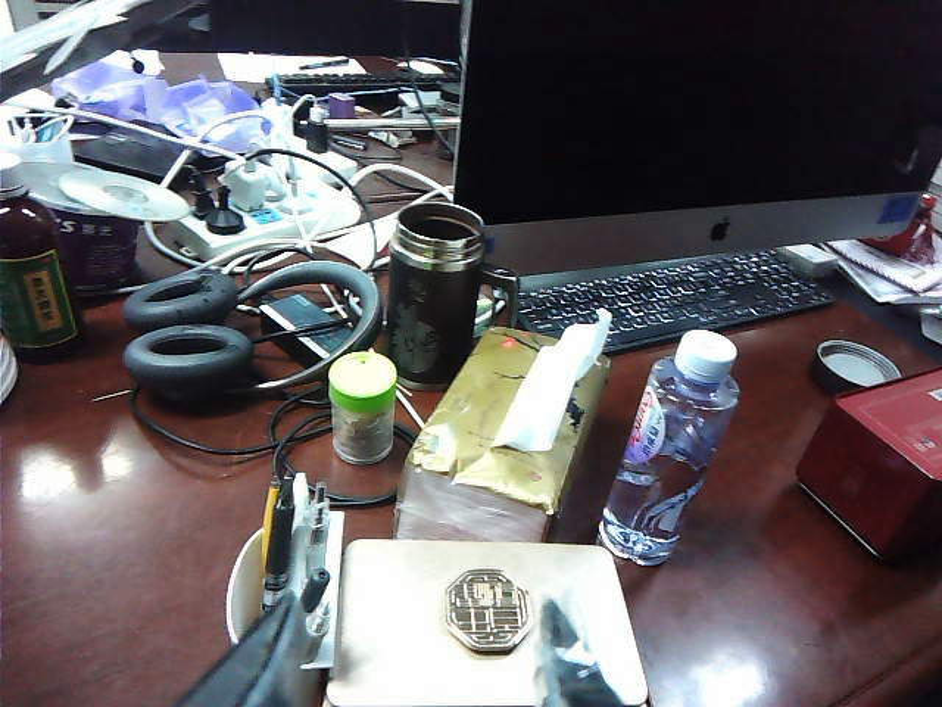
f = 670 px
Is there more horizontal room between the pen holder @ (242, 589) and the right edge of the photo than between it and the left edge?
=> yes
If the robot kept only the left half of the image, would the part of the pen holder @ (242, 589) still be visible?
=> yes
